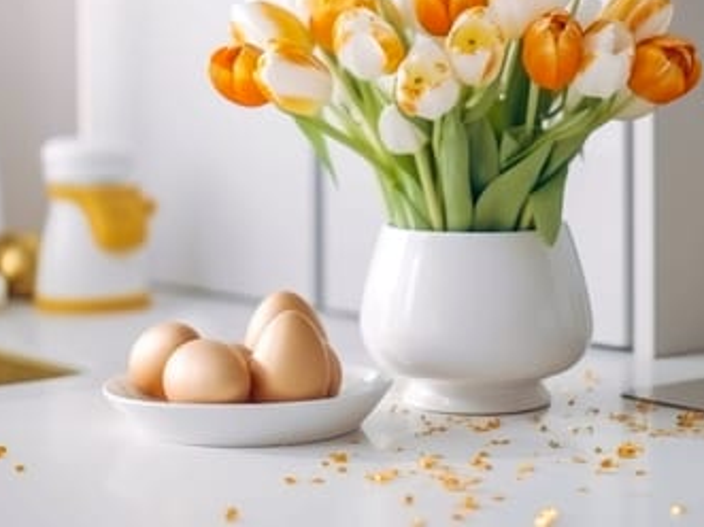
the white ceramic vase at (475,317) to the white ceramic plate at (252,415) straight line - 0.2 m.
